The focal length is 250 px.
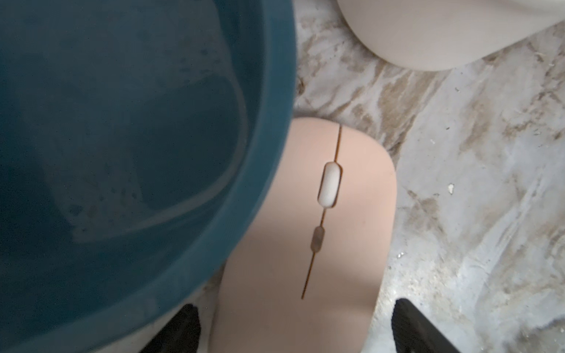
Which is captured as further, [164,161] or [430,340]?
[164,161]

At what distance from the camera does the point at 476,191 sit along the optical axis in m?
0.107

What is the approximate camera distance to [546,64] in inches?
4.20

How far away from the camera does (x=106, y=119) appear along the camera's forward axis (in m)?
0.102

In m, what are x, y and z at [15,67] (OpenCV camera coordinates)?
(-0.105, -0.041, 0.101)

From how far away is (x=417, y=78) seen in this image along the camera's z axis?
0.348ft

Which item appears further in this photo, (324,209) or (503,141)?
(503,141)

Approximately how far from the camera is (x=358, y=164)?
90 mm

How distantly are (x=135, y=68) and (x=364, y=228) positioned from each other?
10.7cm

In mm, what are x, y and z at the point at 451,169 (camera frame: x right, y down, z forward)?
(76, -3, 107)

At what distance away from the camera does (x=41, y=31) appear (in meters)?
0.101

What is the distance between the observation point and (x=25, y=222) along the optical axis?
0.334ft

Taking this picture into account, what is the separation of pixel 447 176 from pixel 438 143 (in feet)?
0.047

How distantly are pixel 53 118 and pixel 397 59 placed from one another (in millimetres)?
137

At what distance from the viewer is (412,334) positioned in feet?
0.253

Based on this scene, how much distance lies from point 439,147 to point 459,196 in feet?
0.074

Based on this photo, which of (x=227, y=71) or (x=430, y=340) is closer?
(x=430, y=340)

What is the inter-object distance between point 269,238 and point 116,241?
0.064 meters

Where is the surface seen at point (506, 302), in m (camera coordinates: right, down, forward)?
(0.102, 0.053, 0.108)

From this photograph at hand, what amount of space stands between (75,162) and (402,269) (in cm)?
14.3

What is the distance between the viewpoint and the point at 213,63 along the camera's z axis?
0.102 metres
